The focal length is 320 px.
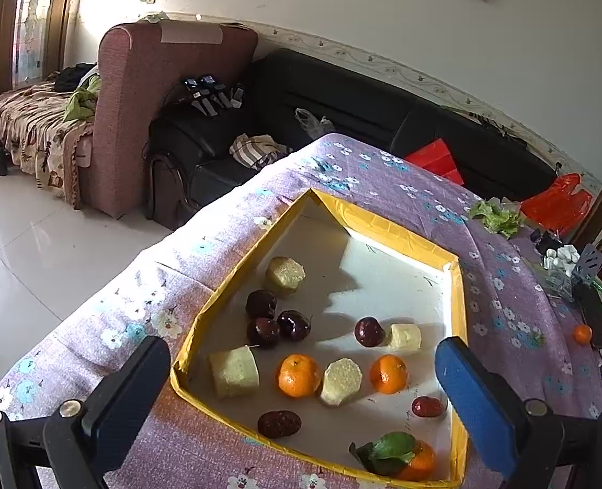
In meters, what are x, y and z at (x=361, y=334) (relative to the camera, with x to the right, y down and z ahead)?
(0.055, 0.084, 0.286)

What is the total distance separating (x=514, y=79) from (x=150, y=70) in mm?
1805

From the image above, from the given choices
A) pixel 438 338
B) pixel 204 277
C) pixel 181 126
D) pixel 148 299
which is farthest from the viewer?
pixel 181 126

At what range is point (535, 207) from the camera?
1.134 meters

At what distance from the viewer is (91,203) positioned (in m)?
1.343

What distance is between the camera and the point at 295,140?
1449 mm

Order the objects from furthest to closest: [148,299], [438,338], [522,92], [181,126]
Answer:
[522,92] → [181,126] → [438,338] → [148,299]

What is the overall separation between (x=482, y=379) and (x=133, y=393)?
0.102 metres

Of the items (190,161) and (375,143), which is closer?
(190,161)

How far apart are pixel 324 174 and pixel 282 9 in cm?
158.7

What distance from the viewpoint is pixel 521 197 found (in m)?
1.408

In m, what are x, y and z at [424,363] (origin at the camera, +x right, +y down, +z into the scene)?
(0.126, 0.122, 0.296)

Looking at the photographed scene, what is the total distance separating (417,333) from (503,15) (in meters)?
1.849

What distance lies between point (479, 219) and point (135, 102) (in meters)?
1.250

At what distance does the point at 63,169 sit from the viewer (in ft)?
4.002

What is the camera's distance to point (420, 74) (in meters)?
1.492

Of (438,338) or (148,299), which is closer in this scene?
(148,299)

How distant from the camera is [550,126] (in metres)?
1.353

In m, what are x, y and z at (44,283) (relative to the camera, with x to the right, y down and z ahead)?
(-1.044, 0.158, 0.996)

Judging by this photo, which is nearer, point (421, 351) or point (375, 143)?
point (421, 351)

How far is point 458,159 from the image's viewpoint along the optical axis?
143.1 cm

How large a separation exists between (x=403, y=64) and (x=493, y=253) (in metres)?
1.405

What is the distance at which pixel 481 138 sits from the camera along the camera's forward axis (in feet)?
4.564
